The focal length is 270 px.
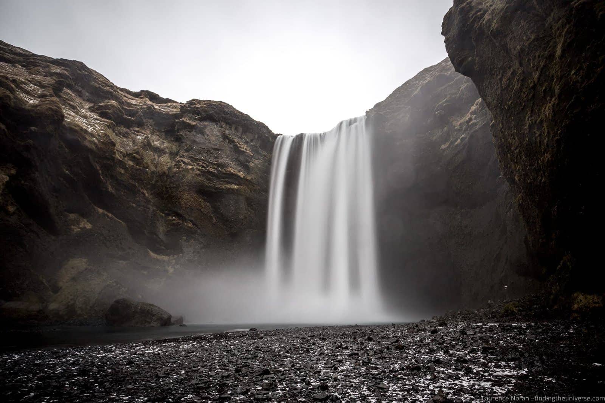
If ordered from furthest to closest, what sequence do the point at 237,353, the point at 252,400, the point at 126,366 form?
the point at 237,353
the point at 126,366
the point at 252,400

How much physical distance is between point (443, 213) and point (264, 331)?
20553mm

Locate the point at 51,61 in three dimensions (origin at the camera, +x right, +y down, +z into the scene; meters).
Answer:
(-27.60, -15.45, 29.66)

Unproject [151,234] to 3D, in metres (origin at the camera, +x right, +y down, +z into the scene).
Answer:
(-15.17, 3.32, 27.08)

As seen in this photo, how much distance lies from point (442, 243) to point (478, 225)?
12.7 feet

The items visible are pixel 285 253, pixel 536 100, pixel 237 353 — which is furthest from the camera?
pixel 285 253

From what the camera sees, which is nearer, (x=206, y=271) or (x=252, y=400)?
(x=252, y=400)

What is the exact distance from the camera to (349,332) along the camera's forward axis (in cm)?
1177

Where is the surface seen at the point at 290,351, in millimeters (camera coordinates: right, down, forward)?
(-341, 4438, 7980)

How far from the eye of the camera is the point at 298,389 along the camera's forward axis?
473 cm

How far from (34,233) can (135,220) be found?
7.48 metres

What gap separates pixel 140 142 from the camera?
3095 centimetres

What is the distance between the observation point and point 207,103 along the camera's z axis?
3844cm

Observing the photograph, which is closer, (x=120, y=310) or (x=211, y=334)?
(x=211, y=334)

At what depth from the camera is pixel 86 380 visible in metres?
5.63

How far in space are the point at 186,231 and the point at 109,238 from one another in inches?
272

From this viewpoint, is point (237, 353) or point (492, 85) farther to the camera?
point (492, 85)

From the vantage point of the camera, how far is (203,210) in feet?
102

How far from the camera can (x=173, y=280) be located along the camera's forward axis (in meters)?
26.8

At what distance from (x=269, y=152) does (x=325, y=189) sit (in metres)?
11.4

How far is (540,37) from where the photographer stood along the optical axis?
10102mm

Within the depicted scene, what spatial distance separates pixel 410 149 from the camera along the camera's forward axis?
1117 inches

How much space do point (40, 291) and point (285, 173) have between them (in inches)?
1041
